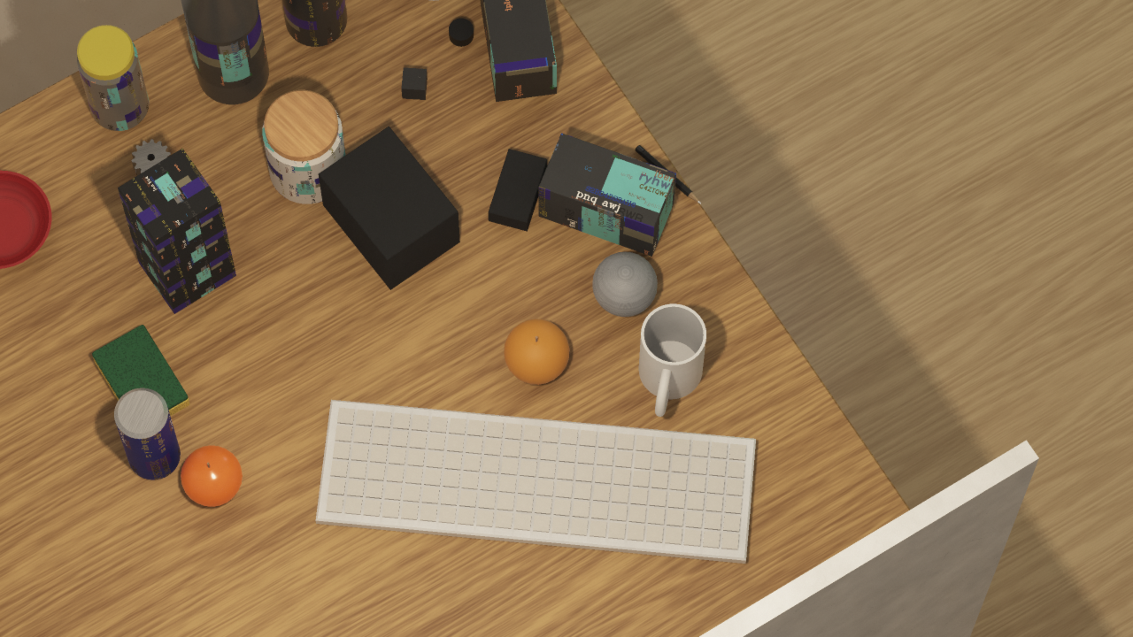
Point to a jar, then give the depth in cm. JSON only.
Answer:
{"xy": [301, 143], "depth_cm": 364.2}

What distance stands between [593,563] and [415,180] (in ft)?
1.417

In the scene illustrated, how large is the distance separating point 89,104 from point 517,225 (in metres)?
0.464

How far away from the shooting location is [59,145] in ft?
12.379

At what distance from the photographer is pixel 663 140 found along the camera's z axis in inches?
175.78

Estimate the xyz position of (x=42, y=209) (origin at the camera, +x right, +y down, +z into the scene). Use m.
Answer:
(-0.544, -0.113, 3.729)

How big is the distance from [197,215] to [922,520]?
81.6 cm

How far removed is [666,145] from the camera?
4.462m

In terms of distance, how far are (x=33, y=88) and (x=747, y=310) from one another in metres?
1.134

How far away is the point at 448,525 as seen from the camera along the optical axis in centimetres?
360.8

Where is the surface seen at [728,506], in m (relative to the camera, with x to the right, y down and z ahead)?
(0.162, 0.189, 3.613)

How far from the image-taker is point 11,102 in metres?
4.413

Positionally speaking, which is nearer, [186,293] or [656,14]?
[186,293]

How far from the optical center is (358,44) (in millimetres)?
3817

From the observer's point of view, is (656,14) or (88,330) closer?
(88,330)

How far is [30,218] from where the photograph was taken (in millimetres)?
3737

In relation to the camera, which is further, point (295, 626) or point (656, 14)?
point (656, 14)

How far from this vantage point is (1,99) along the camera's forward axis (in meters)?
4.393

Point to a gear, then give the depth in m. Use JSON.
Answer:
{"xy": [149, 156], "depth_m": 3.752}
